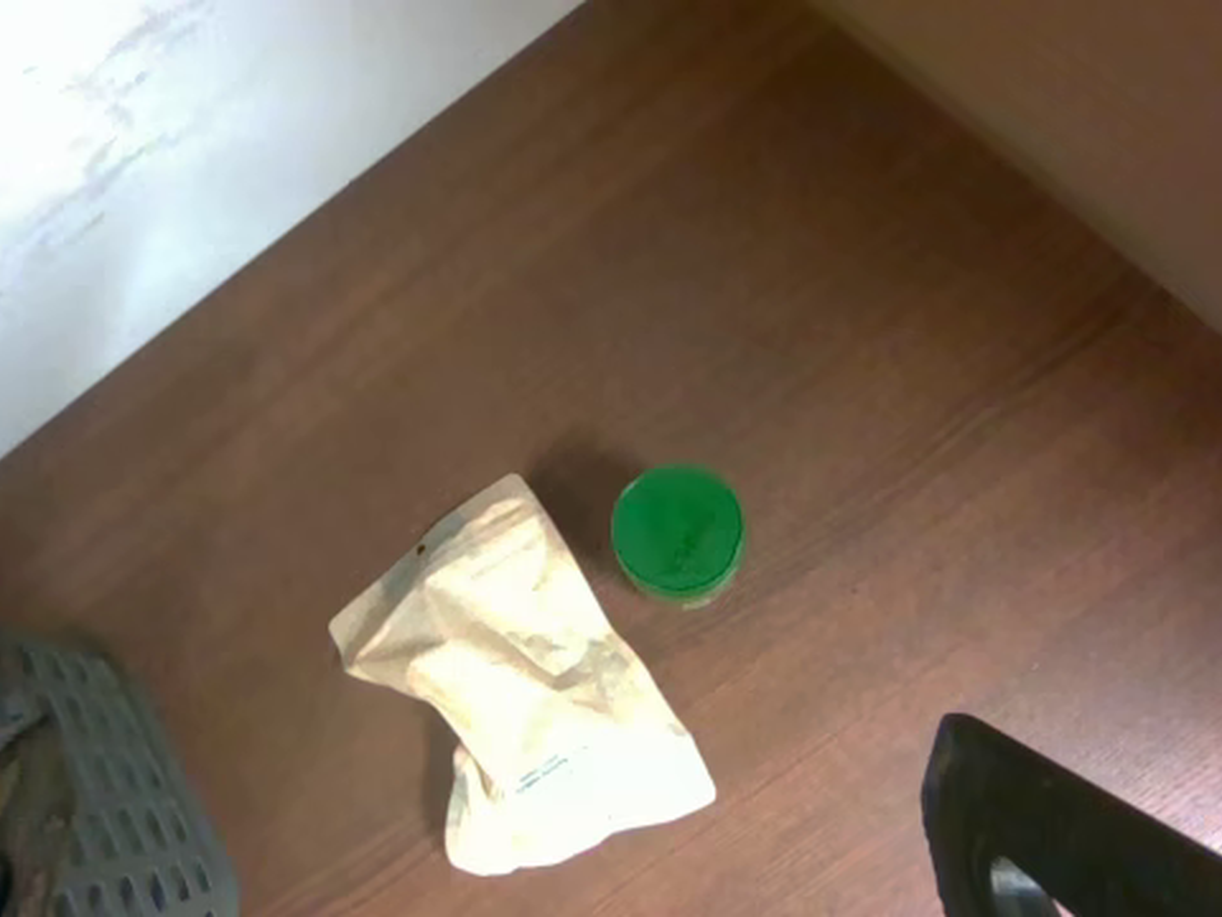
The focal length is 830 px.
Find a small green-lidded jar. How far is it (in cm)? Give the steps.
Location: (678, 518)
Edge pixels: (656, 597), (699, 467)
Apparent span = sqrt((699 - 656)^2 + (597 - 467)^2) = 137 px
Physical span: about 6.9 cm
Distance = focal length * physical span / apparent span = 830 * 6.9 / 137 = 41.8 cm
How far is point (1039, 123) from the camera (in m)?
0.48
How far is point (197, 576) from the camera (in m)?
0.56
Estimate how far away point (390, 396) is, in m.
0.57
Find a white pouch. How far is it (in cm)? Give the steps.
Location: (474, 627)
Edge pixels: (411, 553), (598, 841)
Apparent span = sqrt((598 - 411)^2 + (841 - 553)^2) = 343 px
Physical span: about 19.7 cm
Distance = focal length * physical span / apparent span = 830 * 19.7 / 343 = 47.7 cm
